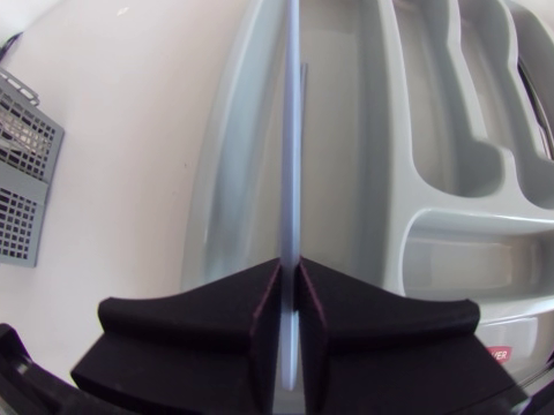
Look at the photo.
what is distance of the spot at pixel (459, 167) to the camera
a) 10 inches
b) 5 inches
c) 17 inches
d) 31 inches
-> b)
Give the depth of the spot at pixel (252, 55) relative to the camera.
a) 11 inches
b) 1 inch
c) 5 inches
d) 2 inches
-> c)
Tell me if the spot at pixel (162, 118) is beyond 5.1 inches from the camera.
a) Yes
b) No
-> a)
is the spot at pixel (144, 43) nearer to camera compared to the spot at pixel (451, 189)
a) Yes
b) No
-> b)
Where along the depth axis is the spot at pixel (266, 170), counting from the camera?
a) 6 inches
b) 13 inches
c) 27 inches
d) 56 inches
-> a)
